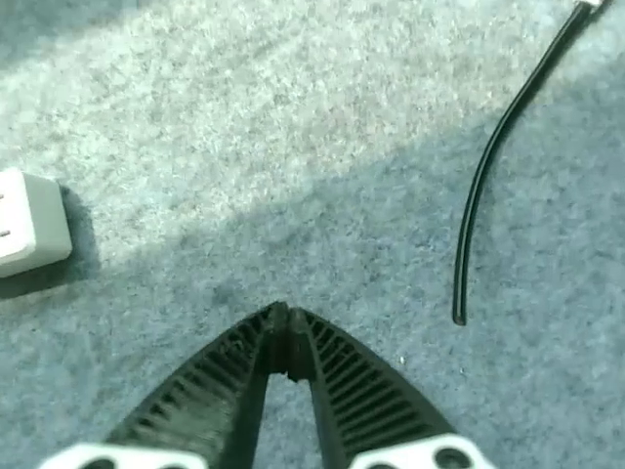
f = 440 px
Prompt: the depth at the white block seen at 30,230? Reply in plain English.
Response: Seen from the camera, the white block seen at 30,230 lies at a depth of 137 millimetres.

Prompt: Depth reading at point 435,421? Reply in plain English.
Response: The depth at point 435,421 is 81 millimetres.

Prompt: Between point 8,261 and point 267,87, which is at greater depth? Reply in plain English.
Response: Of point 8,261 and point 267,87, the more distant from the viewpoint is point 267,87.

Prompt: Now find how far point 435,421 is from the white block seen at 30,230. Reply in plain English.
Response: The vector from the white block seen at 30,230 to point 435,421 has a length of 130 millimetres.

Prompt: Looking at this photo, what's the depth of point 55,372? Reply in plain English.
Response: The distance between the lens and point 55,372 is 148 millimetres.

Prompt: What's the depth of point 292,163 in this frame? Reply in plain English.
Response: From the look of it, point 292,163 is 156 millimetres from the camera.

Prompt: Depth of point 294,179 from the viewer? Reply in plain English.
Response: The camera sees point 294,179 at a depth of 155 millimetres.

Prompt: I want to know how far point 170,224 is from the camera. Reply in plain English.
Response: Point 170,224 appears at a camera distance of 154 millimetres.

